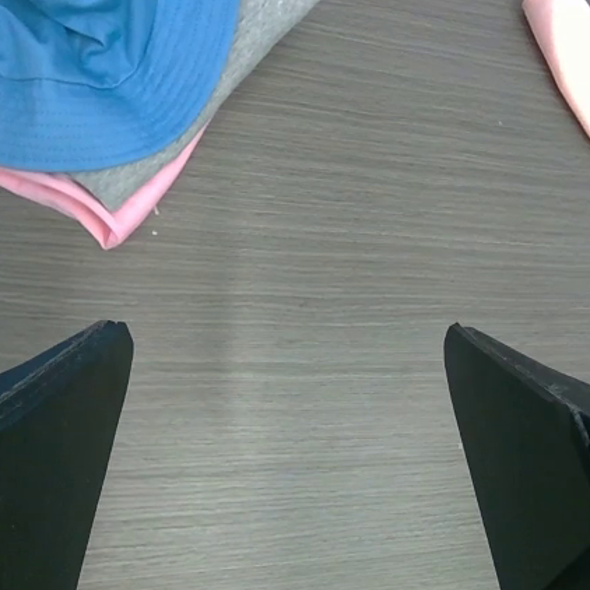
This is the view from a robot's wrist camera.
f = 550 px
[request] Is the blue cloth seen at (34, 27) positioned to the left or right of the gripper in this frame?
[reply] Left
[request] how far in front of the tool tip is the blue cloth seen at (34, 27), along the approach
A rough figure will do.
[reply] 222 mm
